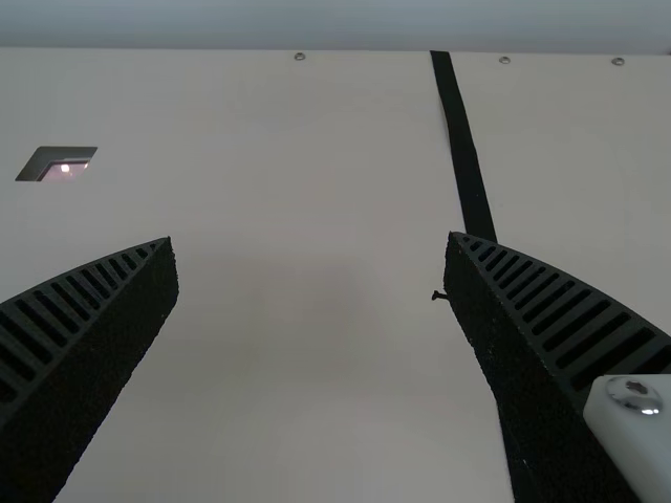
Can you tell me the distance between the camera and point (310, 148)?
0.414 m

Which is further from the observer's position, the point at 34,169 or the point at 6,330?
the point at 34,169

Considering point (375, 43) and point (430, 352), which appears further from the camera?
point (375, 43)

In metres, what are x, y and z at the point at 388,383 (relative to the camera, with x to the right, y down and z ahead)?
(0.034, 0.087, 0.272)

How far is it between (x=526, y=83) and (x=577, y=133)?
9.8 centimetres

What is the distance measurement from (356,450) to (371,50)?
474mm

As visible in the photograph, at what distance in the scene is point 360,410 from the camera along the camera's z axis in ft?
0.858

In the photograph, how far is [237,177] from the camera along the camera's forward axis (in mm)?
390

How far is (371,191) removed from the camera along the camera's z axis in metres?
0.378

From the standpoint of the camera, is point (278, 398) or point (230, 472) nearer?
point (230, 472)

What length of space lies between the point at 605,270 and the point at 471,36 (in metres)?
0.383

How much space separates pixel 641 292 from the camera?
31.1 cm

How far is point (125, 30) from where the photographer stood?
1.832 ft

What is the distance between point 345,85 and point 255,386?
35.8 cm

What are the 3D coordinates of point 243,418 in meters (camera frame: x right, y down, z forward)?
(-0.059, 0.106, 0.259)

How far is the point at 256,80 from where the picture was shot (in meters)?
0.491

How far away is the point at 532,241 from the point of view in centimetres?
34.1

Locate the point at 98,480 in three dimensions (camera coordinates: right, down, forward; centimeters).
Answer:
(-13.9, 13.4, 23.8)

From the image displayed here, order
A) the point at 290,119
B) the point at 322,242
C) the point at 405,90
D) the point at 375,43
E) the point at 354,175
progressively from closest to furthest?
the point at 322,242, the point at 354,175, the point at 290,119, the point at 405,90, the point at 375,43

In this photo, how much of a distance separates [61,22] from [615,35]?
0.746 m

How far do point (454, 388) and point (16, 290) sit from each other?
0.334 meters

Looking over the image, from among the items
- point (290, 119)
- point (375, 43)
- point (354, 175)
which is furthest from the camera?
point (375, 43)

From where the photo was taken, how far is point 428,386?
27.0 centimetres
